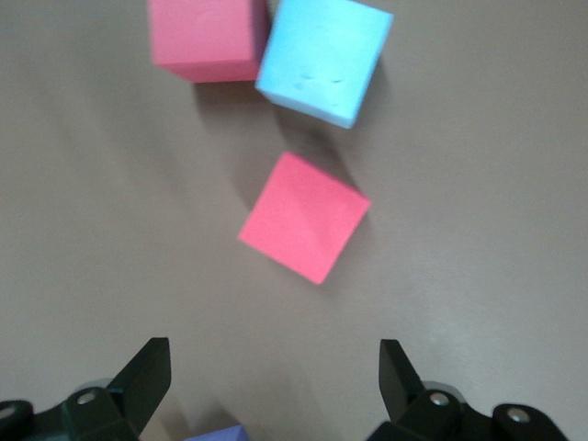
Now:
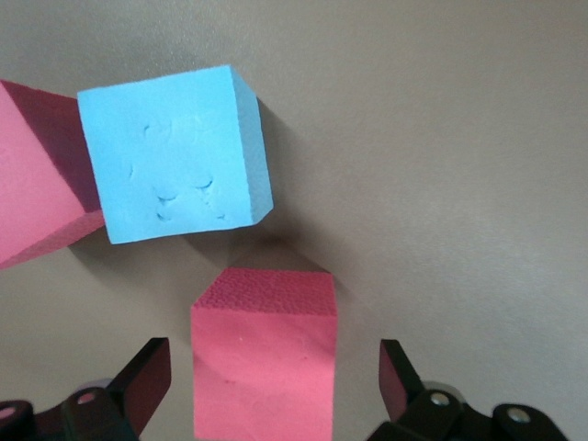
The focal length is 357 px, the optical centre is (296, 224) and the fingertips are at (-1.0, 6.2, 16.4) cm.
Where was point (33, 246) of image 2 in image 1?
[202, 64]
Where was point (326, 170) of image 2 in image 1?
[398, 121]
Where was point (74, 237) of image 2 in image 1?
[222, 75]
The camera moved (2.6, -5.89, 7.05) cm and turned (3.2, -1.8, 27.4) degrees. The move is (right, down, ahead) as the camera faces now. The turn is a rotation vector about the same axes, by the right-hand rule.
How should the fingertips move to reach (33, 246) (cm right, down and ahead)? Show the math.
Match in image 1: (202, 64)
Lens distortion: small
With the camera's turn undone = (202, 64) rotated by (-3.2, 1.8, -27.4) degrees = (159, 144)
Shift in x = 159 − 33 = 126 px
Pixels from centre = 159 − 296 = -137 px
Depth = (focal length × move right − pixels from centre × move ahead) ÷ shift = (357 × 2.6 − (-137) × 7.05) ÷ 126 = (928.2 − (-965.85)) ÷ 126 = 1894.05 ÷ 126 = 15.0 cm
Right of the camera ≈ -11.2 cm
Down from the camera ≈ 0.9 cm
Offset = (right, down, depth) − fingertips = (-11.2, 0.9, 15.0) − (-1.0, 6.2, 16.4) = (-10.2, -5.3, -1.4) cm
Between the fingers? no
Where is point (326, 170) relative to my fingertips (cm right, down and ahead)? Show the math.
Match in image 1: (398, 121)
Lens distortion: small
With the camera's turn undone = (398, 121) rotated by (-3.2, 1.8, -27.4) degrees = (354, 104)
Shift in y = 104 − 170 = -66 px
Pixels from centre = 104 − 224 = -120 px
Depth = (focal length × move down − pixels from centre × move ahead) ÷ shift = (357 × (-5.89) − (-120) × 7.05) ÷ (-66) = (-2102.73 − (-846)) ÷ (-66) = -1256.73 ÷ (-66) = 19.0 cm
Right of the camera = (x − centre x) × depth ÷ focal length = (326 − 296) × 19.0 ÷ 357 = 1.6 cm
Down from the camera = (y − centre y) × depth ÷ focal length = (170 − 224) × 19.0 ÷ 357 = -2.9 cm
Offset = (right, down, depth) − fingertips = (1.6, -2.9, 19.0) − (-1.0, 6.2, 16.4) = (2.6, -9.1, 2.6) cm
Between the fingers? no
